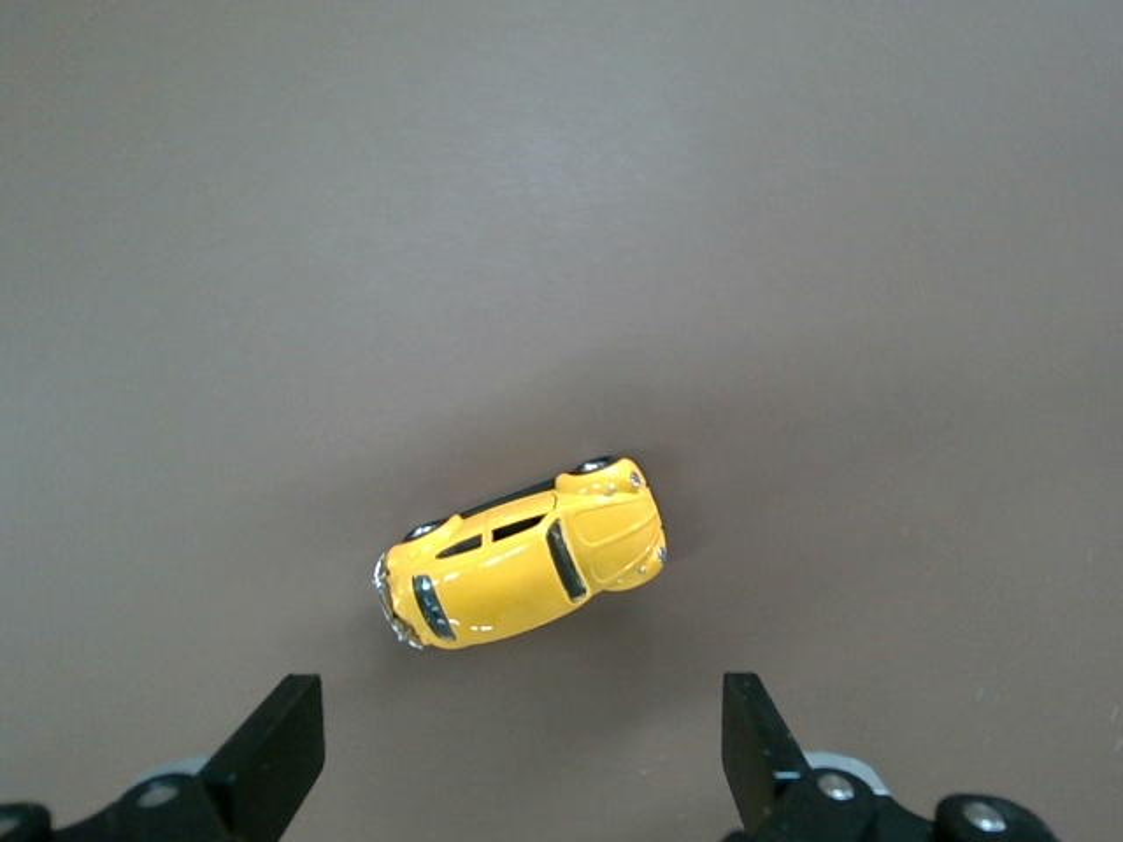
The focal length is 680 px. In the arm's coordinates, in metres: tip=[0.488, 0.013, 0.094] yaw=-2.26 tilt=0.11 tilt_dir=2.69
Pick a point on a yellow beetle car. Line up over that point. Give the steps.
Yellow beetle car: at (522, 576)
Where the gripper would land: (531, 570)
Gap right in the image ~ -0.004 m
Gap up in the image ~ -0.002 m
Image right, in the arm's axes = (cos(yaw), sin(yaw)) = (cos(-2.26), sin(-2.26)) = (-0.636, -0.772)
Image up, in the arm's axes = (-sin(yaw), cos(yaw)) = (0.772, -0.636)
Move = gap right * image right + gap up * image up = -0.004 * (-0.636, -0.772) + (-0.002) * (0.772, -0.636) = (0.001, 0.004) m
Goal = tip + move = (0.488, 0.013) + (0.001, 0.004) = (0.489, 0.017) m
Distance to move = sqrt(0.001**2 + 0.004**2) = 0.004 m
Lined up before the move (within 0.02 m)? 0.004 < 0.02, so yes
